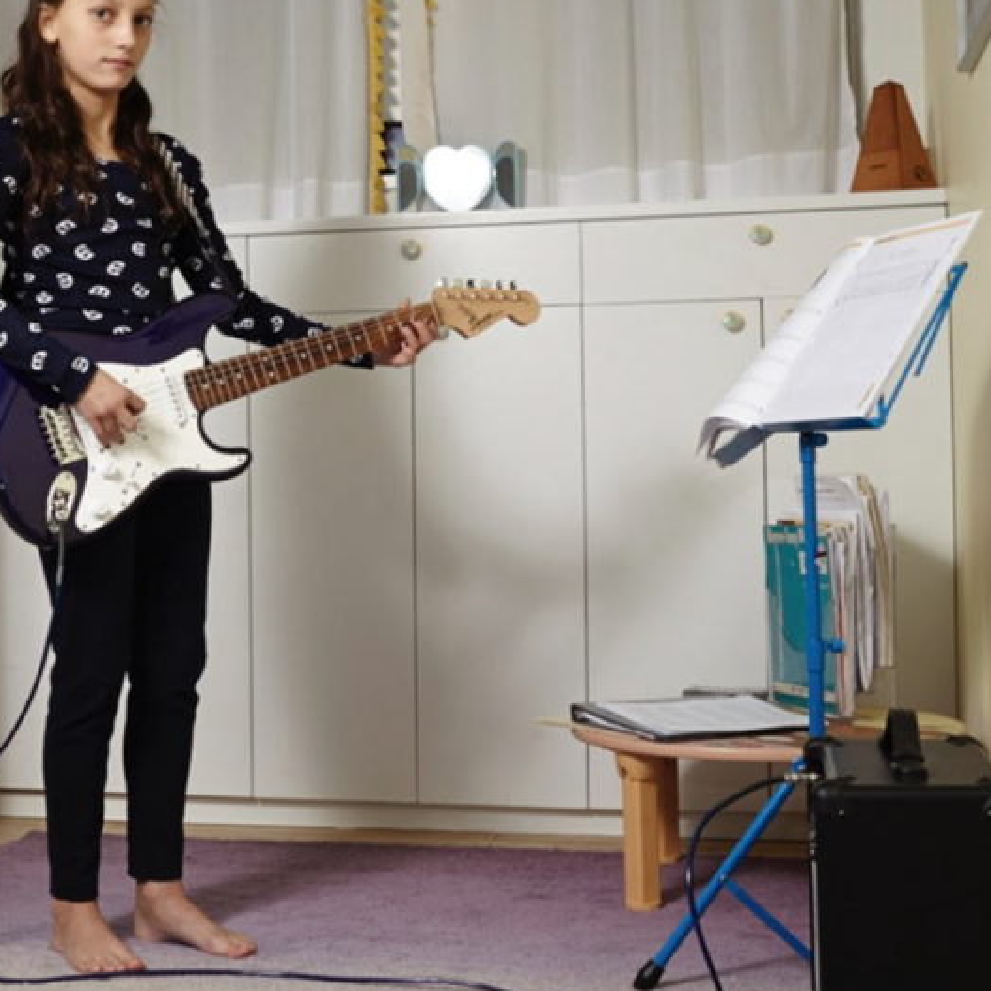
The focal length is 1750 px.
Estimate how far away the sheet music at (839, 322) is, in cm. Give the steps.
Edges: (698, 450), (980, 213)
True span ≈ 38.1 cm
Span in pixels = √((980 − 698)² + (450 − 213)²) = 368 px
Distance from the camera = focal length × true span ÷ span in pixels = 1750 × 38.1 ÷ 368 = 181.2 cm
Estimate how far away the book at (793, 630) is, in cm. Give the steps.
Edges: (796, 521), (802, 711)
True span ≈ 25.1 cm
Span in pixels = √((802 − 796)² + (711 − 521)²) = 190 px
Distance from the camera = focal length × true span ÷ span in pixels = 1750 × 25.1 ÷ 190 = 231.2 cm
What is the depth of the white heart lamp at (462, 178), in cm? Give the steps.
Edges: (423, 177), (494, 177)
True span ≈ 12.9 cm
Span in pixels = 494 − 423 = 71 px
Distance from the camera = focal length × true span ÷ span in pixels = 1750 × 12.9 ÷ 71 = 318.0 cm
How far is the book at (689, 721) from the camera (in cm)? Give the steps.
Edges: (583, 722), (793, 710)
True span ≈ 25.7 cm
Span in pixels = √((793 − 583)² + (722 − 710)²) = 210 px
Distance from the camera = focal length × true span ÷ span in pixels = 1750 × 25.7 ÷ 210 = 214.2 cm
